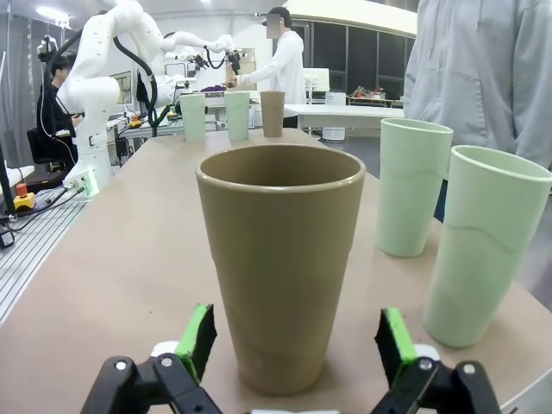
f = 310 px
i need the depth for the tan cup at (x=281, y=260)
Somewhere near 13.3 centimeters.
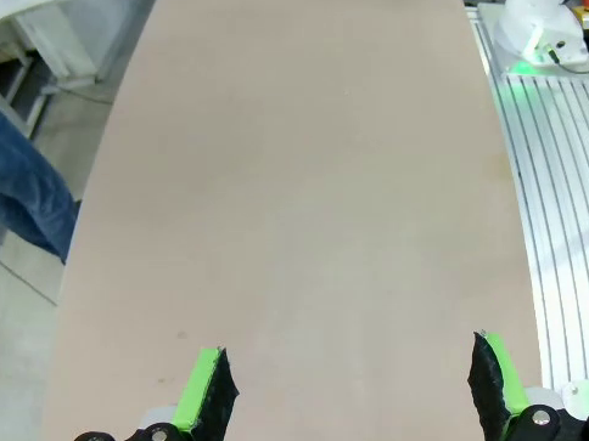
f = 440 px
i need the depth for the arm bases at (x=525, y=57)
Somewhere near 77.8 centimeters.
